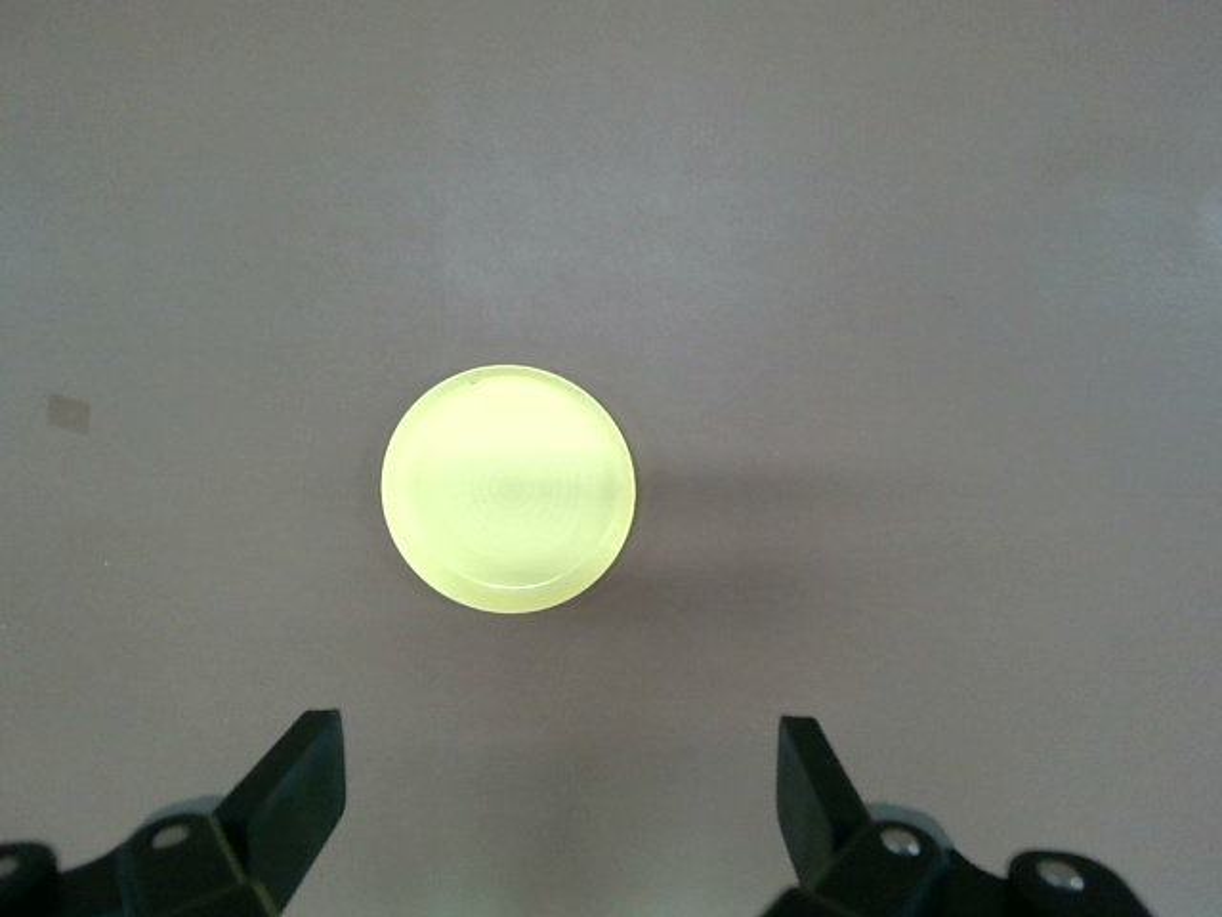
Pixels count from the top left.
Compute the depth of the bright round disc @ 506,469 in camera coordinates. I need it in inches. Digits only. 21.8
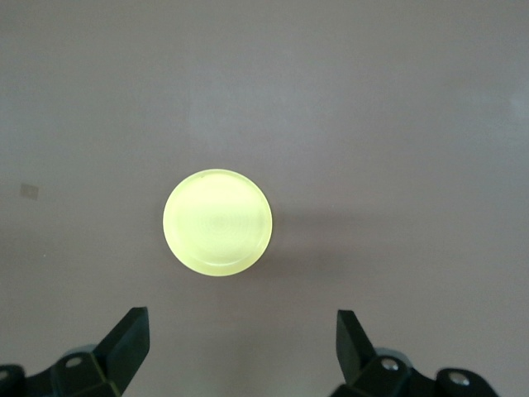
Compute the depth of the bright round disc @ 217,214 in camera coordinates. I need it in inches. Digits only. 21.9
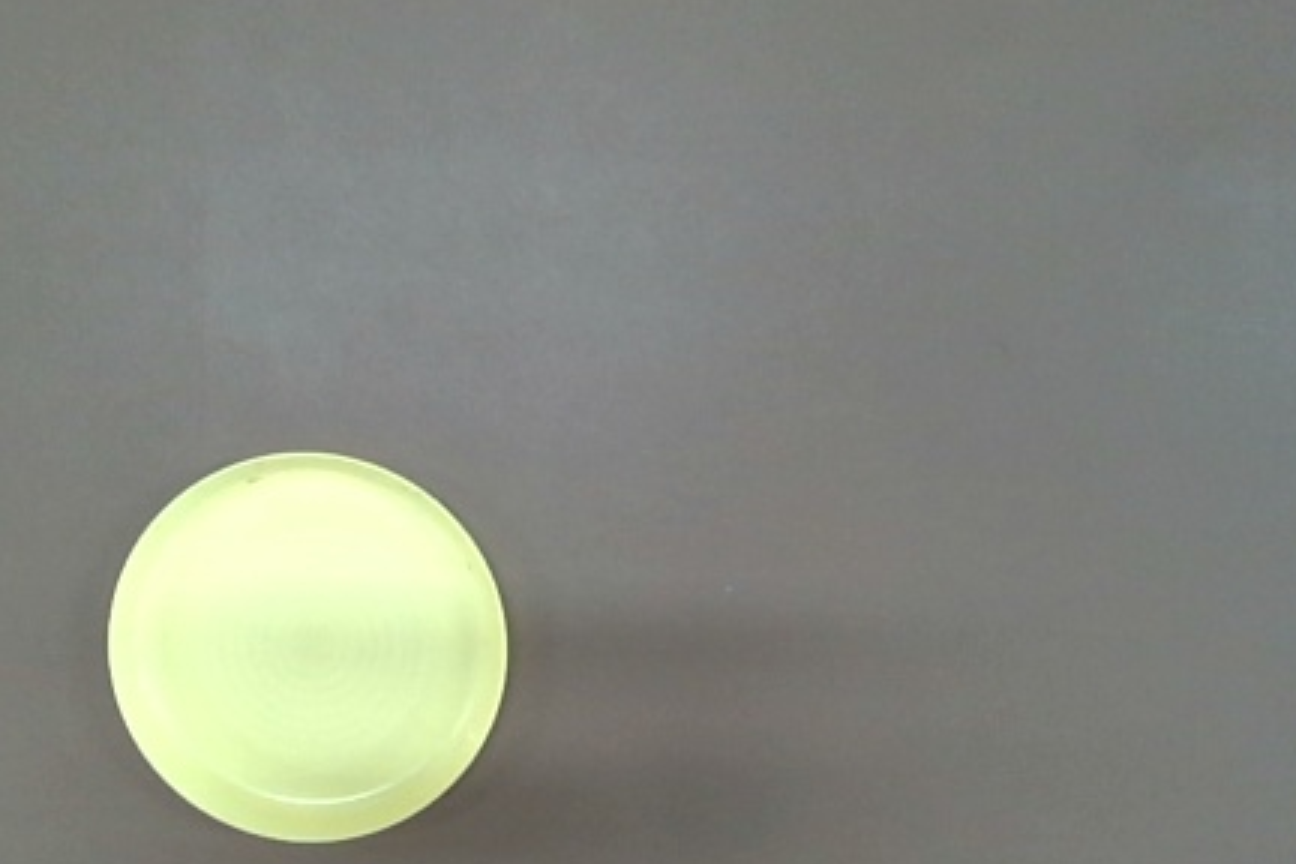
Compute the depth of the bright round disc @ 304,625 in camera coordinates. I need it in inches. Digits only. 21.8
